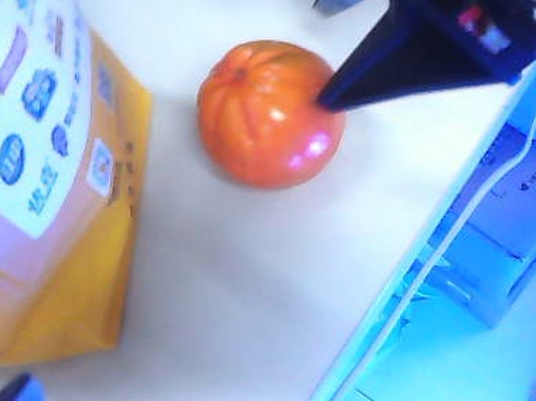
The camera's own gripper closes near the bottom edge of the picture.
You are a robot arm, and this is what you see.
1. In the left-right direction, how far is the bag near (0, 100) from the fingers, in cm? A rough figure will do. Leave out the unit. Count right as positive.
-10
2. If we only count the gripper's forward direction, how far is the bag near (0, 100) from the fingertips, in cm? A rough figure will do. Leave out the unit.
12
